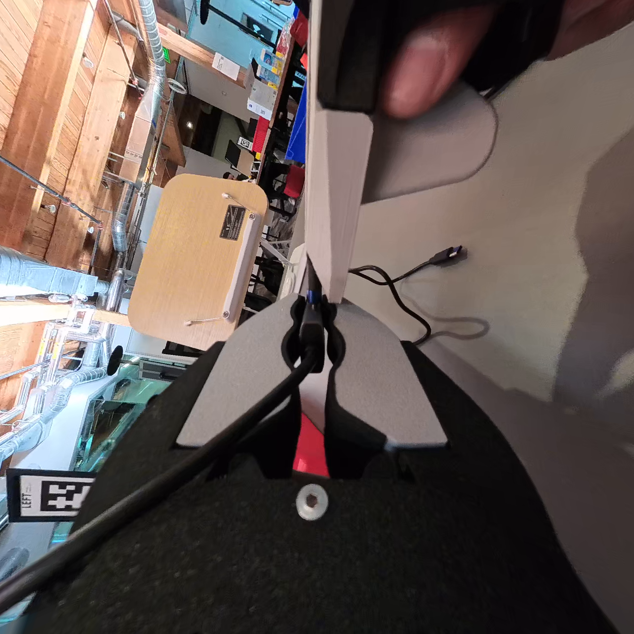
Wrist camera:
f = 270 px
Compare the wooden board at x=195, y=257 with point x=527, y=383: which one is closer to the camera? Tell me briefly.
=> Should be point x=527, y=383.
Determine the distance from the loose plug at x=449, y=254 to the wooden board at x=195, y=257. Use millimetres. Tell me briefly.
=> Estimated: 483 mm.
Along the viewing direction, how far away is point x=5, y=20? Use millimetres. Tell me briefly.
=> Somewhere near 2708 mm.
